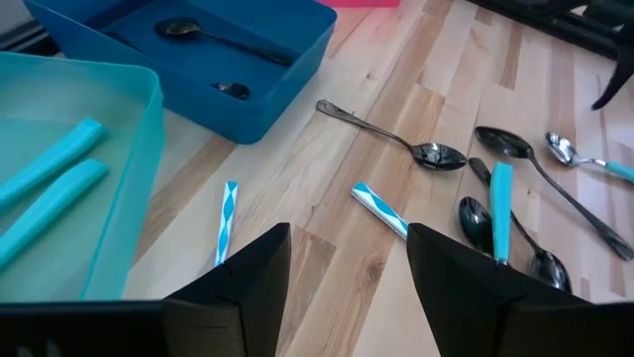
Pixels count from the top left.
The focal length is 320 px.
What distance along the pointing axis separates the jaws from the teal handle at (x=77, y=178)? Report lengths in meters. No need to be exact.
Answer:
approx. 0.14 m
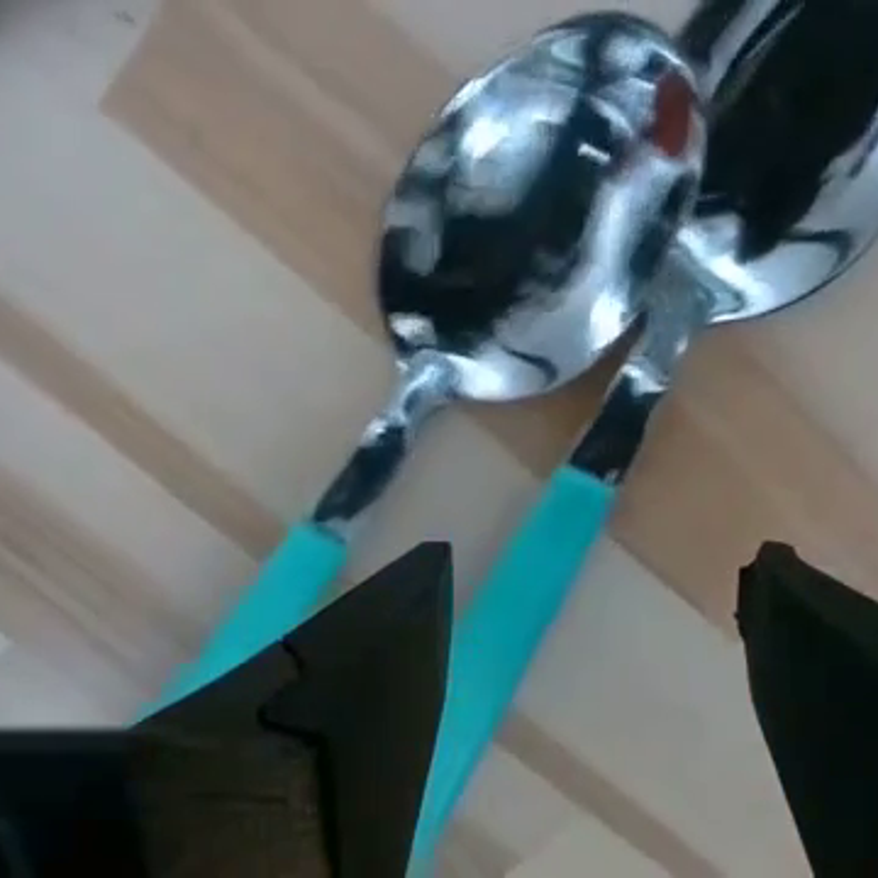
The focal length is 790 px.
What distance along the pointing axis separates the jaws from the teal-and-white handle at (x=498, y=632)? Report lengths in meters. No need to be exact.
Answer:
approx. 0.01 m
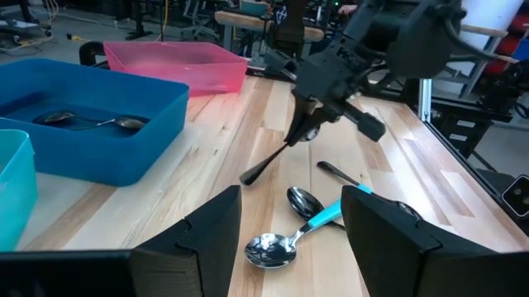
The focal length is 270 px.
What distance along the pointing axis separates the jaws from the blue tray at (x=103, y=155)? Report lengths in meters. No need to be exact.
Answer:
approx. 0.16 m
